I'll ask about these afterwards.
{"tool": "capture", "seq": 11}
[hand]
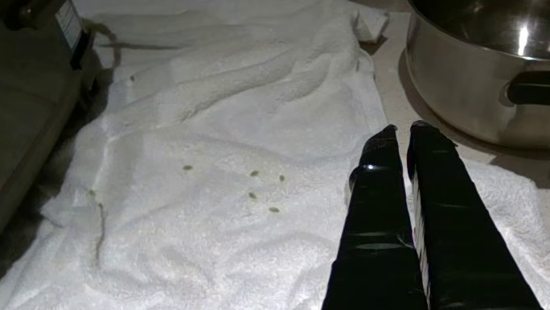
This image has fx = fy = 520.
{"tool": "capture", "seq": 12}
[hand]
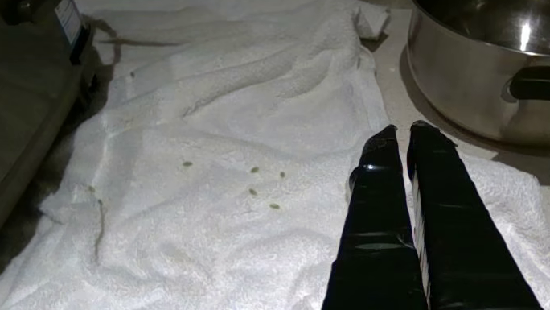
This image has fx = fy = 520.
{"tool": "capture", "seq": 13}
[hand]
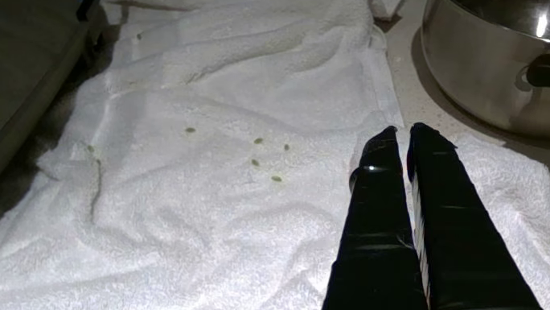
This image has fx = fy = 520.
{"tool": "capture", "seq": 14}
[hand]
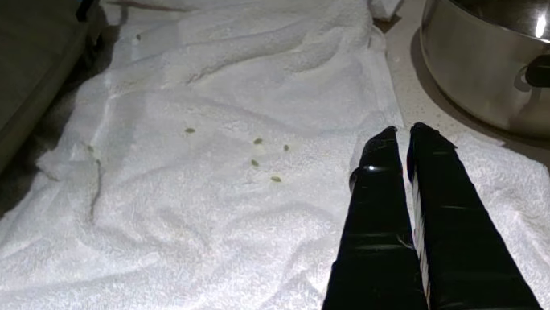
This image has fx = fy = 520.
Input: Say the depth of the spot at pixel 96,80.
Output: 51.8 cm.
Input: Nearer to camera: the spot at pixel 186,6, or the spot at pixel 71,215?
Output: The spot at pixel 71,215.
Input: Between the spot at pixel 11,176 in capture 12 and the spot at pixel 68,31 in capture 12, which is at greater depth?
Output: The spot at pixel 68,31 in capture 12.
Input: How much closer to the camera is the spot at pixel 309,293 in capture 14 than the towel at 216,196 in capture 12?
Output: 10.9 cm.
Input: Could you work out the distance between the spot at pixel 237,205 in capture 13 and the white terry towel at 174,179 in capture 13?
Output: 5.8 cm.
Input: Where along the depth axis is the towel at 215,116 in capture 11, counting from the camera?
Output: 53.3 cm.
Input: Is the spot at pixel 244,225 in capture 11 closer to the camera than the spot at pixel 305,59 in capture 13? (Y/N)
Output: Y.
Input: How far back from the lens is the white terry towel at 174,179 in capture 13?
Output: 43.0 cm.
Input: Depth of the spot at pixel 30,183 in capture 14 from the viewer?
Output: 43.9 cm.
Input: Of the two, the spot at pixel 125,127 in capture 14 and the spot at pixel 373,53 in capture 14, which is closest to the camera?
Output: The spot at pixel 125,127 in capture 14.
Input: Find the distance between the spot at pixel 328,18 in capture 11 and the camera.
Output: 62.1 cm.
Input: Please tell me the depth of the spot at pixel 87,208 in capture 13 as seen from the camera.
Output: 41.2 cm.
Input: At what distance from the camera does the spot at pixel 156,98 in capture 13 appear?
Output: 50.2 cm.
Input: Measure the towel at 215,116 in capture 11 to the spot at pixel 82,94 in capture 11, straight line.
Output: 12.8 cm.
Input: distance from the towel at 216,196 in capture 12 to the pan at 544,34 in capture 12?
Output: 39.9 cm.
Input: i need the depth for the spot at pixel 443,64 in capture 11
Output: 44.0 cm.
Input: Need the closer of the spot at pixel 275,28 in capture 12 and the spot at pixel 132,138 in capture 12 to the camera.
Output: The spot at pixel 132,138 in capture 12.
